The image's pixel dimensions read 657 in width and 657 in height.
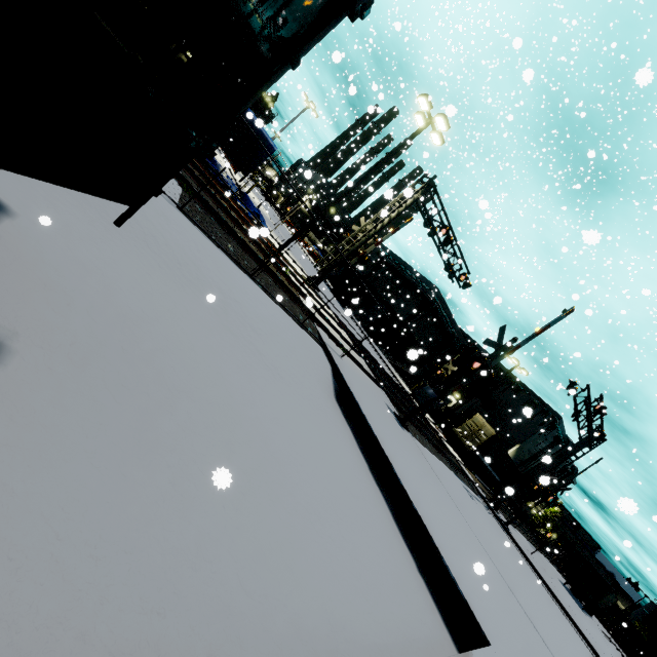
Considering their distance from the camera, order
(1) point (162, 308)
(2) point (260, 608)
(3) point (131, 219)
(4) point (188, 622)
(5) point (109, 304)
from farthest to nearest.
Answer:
(3) point (131, 219), (1) point (162, 308), (5) point (109, 304), (2) point (260, 608), (4) point (188, 622)

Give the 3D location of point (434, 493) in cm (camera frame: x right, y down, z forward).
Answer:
(277, 430, 857)

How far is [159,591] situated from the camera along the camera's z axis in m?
1.92

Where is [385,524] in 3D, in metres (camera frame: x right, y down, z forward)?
(0.97, 3.34, 5.61)

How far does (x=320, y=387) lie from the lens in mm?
7957

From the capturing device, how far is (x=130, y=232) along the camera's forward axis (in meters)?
4.83

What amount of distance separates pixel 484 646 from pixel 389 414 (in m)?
6.87

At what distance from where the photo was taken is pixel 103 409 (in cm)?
242

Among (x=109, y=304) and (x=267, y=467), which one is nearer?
(x=109, y=304)

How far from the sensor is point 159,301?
4195 millimetres

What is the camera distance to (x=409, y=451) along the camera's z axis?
956cm

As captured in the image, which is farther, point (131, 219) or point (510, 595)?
point (510, 595)

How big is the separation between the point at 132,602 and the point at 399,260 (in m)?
49.4

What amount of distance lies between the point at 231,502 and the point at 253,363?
2.72 m

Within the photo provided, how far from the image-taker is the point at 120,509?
205 cm

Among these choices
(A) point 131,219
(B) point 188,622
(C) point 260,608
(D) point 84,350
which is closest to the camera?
(B) point 188,622

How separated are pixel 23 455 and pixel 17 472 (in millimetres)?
110

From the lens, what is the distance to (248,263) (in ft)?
27.5

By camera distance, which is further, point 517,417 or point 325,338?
point 517,417

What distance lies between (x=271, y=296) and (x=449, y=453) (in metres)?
21.6

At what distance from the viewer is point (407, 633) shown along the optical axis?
152 inches

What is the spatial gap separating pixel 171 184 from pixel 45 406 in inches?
240

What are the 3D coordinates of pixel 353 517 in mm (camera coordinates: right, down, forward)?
(361, 2718, 4715)
